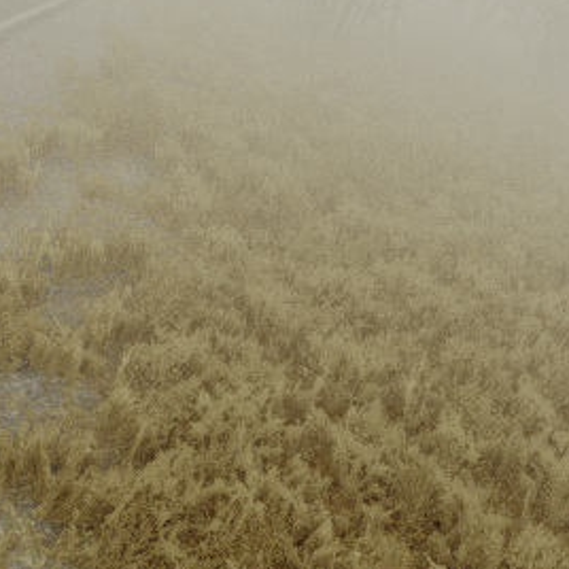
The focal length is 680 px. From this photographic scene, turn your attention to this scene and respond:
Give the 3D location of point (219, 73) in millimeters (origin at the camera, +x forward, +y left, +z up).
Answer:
(13115, 1203, 4100)

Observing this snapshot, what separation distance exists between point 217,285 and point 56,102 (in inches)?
206

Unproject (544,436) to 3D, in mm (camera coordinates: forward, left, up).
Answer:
(5245, -2060, -1187)

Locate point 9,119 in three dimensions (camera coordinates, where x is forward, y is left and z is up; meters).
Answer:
(9.03, 3.53, 2.15)

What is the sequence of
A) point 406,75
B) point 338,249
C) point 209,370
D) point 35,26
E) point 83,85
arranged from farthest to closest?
point 406,75
point 35,26
point 83,85
point 338,249
point 209,370

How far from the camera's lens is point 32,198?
23.8ft

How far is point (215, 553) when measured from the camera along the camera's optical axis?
13.5 ft

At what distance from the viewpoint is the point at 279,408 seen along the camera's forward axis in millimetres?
5158

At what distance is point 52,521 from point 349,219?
5.18m

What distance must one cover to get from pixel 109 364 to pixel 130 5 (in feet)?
51.7

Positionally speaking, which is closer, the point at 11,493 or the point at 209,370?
the point at 11,493

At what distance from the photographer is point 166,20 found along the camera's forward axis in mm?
17572

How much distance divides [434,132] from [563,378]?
307 inches

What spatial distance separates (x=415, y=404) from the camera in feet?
18.0

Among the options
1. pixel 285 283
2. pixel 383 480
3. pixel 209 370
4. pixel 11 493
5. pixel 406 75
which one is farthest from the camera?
pixel 406 75

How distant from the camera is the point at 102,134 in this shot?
340 inches

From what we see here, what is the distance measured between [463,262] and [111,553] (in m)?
4.84

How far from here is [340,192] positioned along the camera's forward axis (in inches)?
350

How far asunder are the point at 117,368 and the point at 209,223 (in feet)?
8.51

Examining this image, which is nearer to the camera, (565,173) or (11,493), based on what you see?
(11,493)

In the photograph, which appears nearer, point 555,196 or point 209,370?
point 209,370

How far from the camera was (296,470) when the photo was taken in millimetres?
4517

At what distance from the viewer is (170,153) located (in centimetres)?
888
